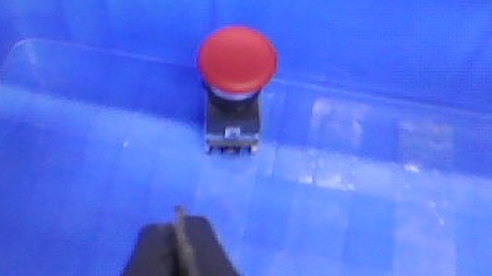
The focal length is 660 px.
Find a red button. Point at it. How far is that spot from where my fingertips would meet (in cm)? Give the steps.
Where the fingertips would meet: at (180, 271), depth: about 11.7 cm
Red button: at (237, 59), depth: about 32.1 cm
Ahead = object depth - fingertip depth = 32.1 - 11.7 = 20.4 cm
Right of the fingertips: about 3.3 cm
Down from the fingertips: about -4.7 cm
Straight-line distance = sqrt(ahead^2 + right^2 + down^2) = sqrt(20.4^2 + 3.3^2 + (-4.7)^2) = 21.2 cm
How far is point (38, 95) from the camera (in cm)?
40.5
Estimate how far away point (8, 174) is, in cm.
37.7
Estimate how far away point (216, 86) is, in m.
0.319
